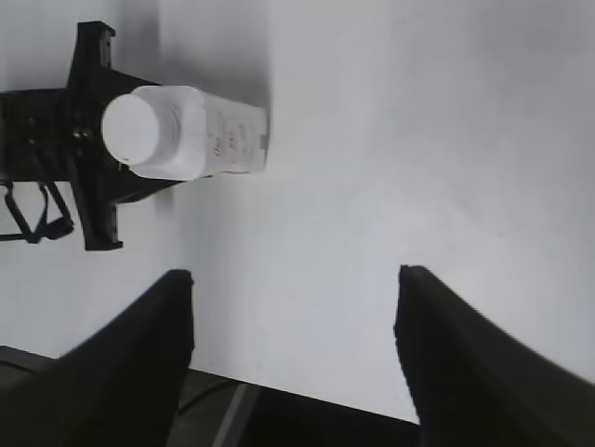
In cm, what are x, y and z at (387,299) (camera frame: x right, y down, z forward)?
(6.6, 6.9, 34.2)

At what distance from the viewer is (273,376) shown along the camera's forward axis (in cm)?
39.0

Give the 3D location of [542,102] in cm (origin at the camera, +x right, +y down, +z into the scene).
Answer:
(15.2, -6.5, 28.8)

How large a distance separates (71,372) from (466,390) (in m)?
0.066

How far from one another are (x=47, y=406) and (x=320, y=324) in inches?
12.34

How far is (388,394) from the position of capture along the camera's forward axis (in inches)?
13.86

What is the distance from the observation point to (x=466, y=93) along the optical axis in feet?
0.996

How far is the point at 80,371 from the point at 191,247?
33.6 centimetres

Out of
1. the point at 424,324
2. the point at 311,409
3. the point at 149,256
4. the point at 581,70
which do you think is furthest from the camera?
the point at 149,256

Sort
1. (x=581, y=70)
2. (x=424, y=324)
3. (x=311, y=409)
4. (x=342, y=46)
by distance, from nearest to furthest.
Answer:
1. (x=424, y=324)
2. (x=581, y=70)
3. (x=342, y=46)
4. (x=311, y=409)

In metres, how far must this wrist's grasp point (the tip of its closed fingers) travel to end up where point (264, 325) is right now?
0.278

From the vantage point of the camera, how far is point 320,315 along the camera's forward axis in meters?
0.365

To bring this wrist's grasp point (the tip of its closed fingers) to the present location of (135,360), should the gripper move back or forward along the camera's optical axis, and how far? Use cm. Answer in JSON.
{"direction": "back", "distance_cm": 4.0}

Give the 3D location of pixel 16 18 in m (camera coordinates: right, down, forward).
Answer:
(-0.277, -0.184, 0.448)

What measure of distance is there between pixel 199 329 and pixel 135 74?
0.232 m

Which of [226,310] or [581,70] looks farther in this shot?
[226,310]

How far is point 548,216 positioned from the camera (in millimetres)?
294

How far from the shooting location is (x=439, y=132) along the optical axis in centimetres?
31.3

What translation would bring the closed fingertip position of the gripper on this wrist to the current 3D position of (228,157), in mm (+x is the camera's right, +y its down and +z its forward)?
(-45, -57, 176)

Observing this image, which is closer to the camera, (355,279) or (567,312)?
(567,312)

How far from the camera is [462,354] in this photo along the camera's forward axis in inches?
3.19

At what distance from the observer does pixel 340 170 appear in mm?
343

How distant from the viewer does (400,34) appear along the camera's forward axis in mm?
315

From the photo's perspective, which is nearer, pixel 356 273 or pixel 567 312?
pixel 567 312

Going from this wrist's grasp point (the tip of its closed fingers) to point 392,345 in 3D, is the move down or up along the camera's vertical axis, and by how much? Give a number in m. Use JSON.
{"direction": "down", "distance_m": 0.080}

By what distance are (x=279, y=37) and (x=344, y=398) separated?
28.7 cm

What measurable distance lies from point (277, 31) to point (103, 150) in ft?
0.508
